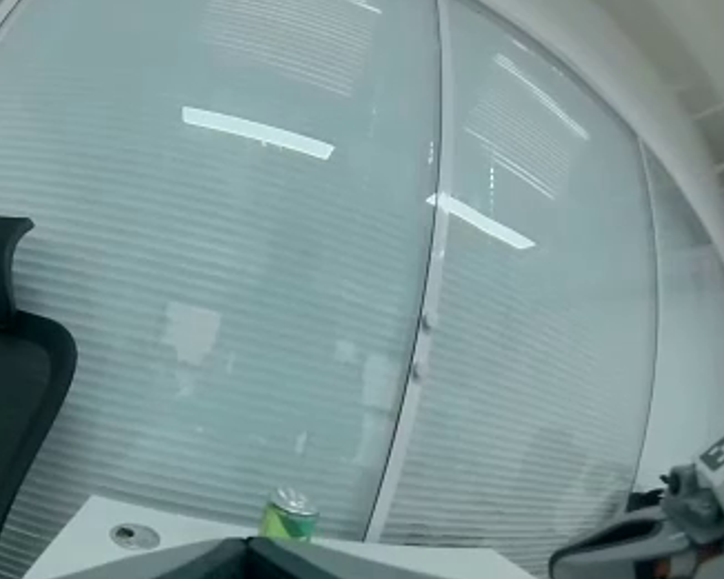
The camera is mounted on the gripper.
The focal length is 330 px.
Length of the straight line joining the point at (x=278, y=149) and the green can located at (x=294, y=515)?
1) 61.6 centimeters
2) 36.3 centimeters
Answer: 1)
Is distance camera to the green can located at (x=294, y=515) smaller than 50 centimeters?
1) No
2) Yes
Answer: 2)
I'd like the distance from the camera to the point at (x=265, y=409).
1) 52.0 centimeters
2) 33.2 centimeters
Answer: 1)
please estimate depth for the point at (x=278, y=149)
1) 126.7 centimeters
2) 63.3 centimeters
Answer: 2)
